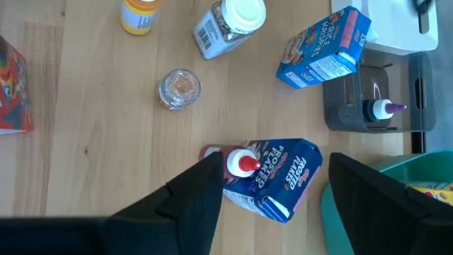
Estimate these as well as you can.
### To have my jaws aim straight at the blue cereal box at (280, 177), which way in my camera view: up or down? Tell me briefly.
Direction: down.

